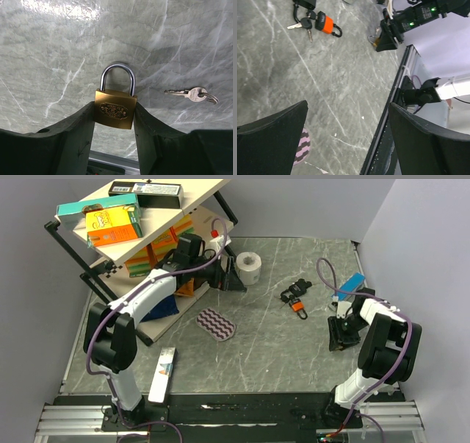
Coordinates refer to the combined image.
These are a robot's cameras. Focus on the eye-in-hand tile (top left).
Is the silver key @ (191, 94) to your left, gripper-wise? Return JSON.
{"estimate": false}

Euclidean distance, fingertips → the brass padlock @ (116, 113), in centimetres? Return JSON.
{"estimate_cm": 2.0}

